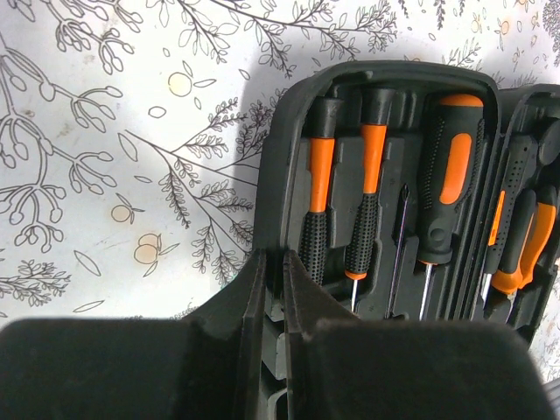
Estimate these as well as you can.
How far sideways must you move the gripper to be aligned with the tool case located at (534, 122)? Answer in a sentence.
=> Laterally, the tool case located at (534, 122) lies away from the gripper tips by 7.6 in to the right.
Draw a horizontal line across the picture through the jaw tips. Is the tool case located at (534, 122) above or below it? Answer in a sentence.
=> In the picture, the tool case located at (534, 122) is above the jaw tips.
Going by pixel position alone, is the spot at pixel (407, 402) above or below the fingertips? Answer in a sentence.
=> The spot at pixel (407, 402) appears below the fingertips in the frame.
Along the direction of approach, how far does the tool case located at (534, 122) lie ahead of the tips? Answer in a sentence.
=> The forward distance from the fingertips along the approach axis to the tool case located at (534, 122) is 5.3 in.
